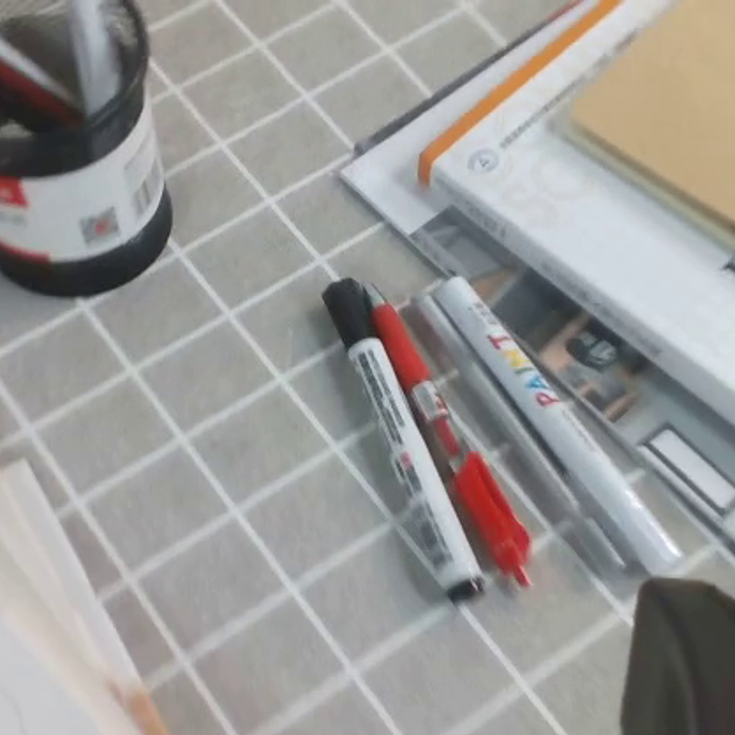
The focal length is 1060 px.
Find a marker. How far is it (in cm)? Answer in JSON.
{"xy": [439, 533], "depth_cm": 39.7}
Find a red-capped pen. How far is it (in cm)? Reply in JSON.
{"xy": [483, 501], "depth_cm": 40.5}
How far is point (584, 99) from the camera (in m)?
0.465
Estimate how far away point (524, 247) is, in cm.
45.0
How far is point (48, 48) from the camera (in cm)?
39.9
